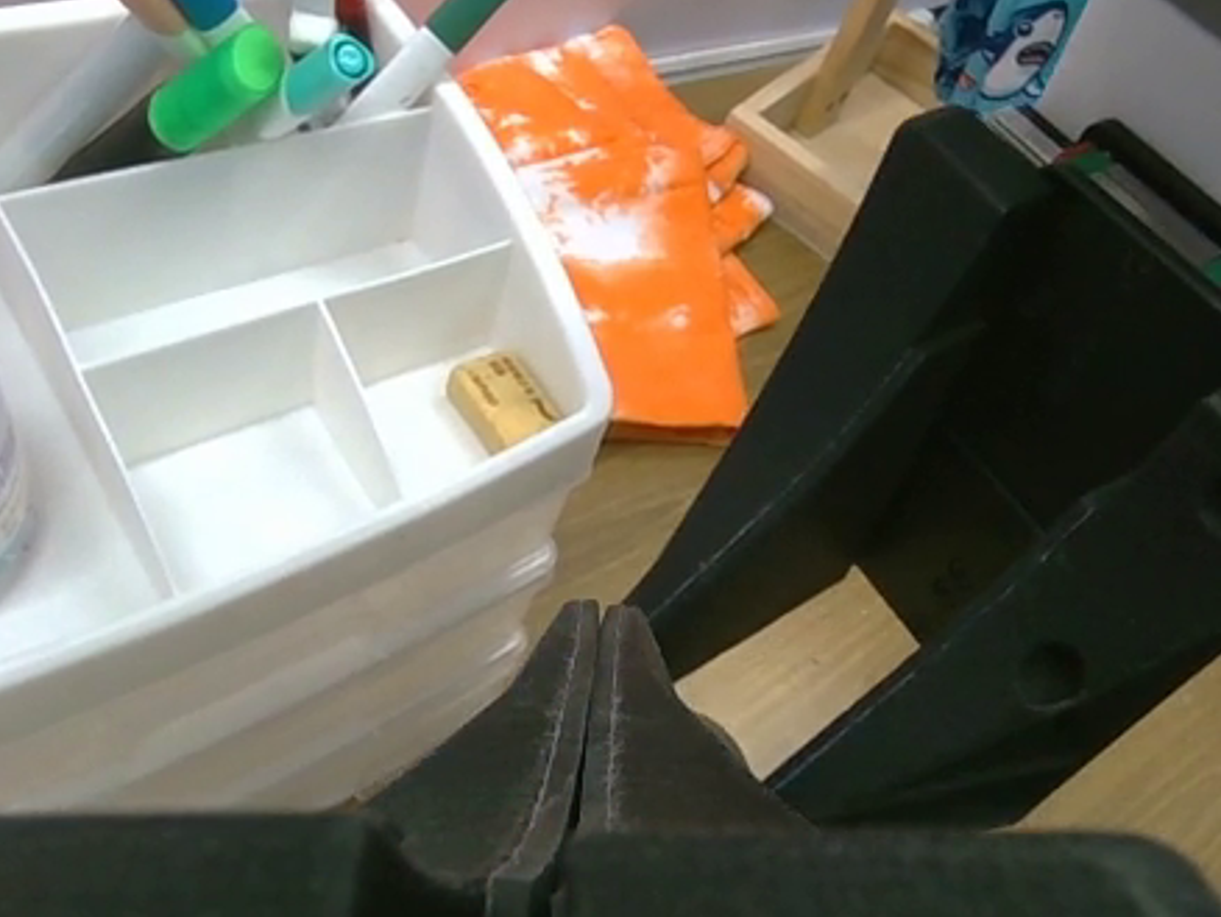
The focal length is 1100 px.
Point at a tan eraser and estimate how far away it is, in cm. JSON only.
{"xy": [494, 394], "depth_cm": 33.2}
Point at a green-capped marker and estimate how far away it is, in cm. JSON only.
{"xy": [235, 73], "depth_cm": 27.3}
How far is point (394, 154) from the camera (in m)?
0.34
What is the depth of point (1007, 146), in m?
0.15
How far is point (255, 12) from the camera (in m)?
0.33
